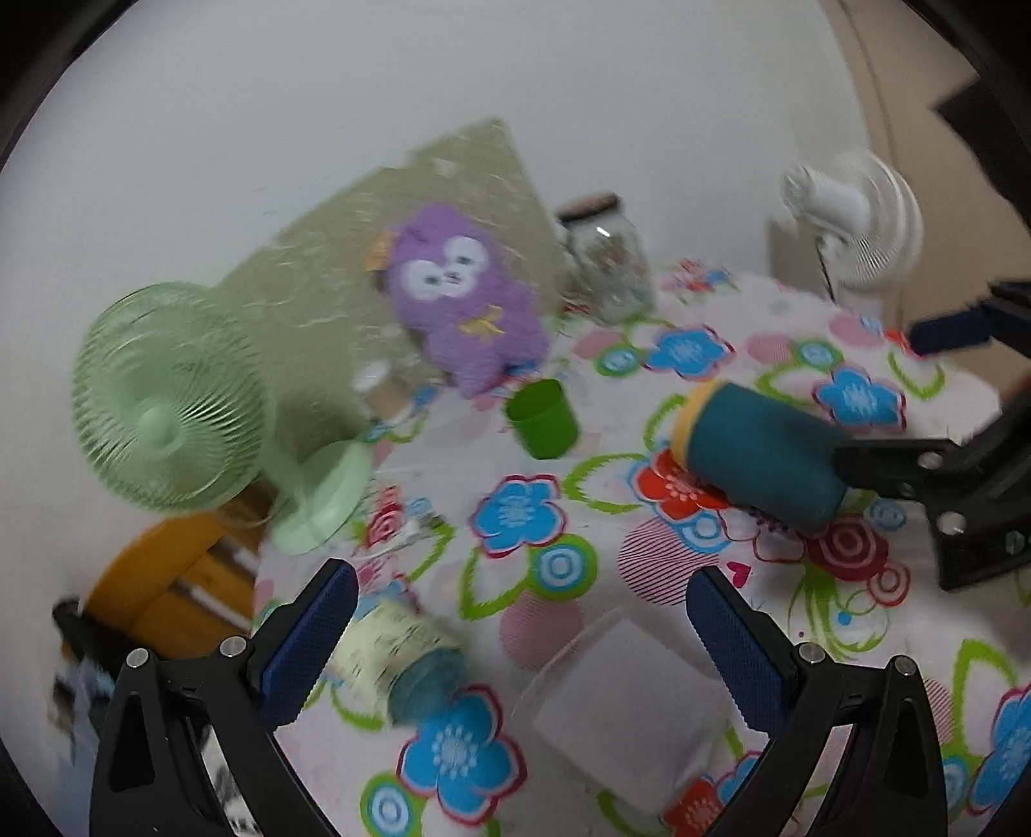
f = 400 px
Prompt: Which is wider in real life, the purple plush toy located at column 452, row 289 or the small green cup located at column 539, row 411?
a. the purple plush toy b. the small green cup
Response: a.

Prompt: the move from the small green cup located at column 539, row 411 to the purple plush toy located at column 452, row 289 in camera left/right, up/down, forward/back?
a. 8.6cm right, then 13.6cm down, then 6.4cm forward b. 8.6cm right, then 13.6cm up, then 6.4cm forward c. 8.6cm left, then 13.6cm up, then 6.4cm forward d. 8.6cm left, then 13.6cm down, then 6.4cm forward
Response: c.

